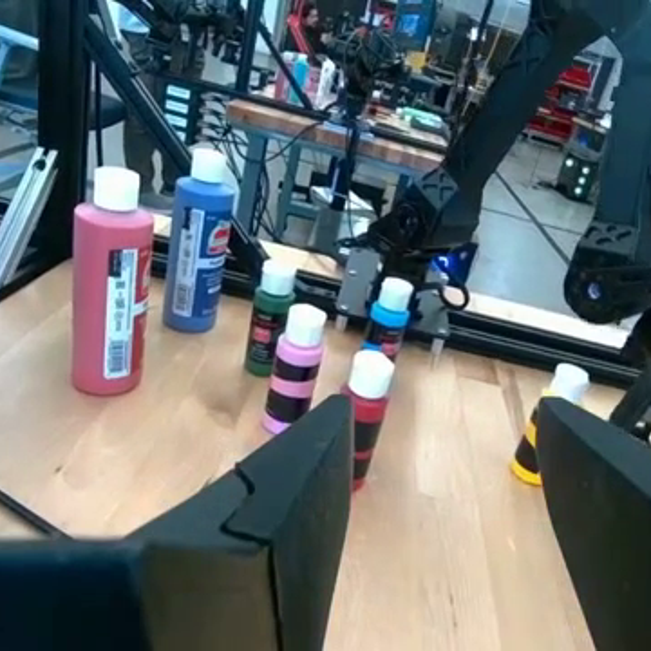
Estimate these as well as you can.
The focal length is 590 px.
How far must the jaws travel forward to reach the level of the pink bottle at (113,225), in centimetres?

Roughly 28.1cm ahead of the tips.

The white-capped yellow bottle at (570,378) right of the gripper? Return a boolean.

true

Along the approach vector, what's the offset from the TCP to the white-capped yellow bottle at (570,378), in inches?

About 11.9in, forward only.

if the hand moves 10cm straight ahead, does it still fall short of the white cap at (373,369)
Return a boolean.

true

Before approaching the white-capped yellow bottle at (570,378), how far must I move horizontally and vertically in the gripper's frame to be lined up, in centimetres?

It's 11.9cm to the right and 14.0cm down in the gripper's frame.

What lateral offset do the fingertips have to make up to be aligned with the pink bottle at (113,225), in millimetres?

My estimate is 196mm to the left.

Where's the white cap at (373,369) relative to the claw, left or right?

Pretty sure it's left.

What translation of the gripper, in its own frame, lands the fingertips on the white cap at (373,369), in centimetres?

The hand-frame displacement from the fingertips to the white cap at (373,369) is 2.7cm to the left, 10.6cm down and 24.7cm forward.

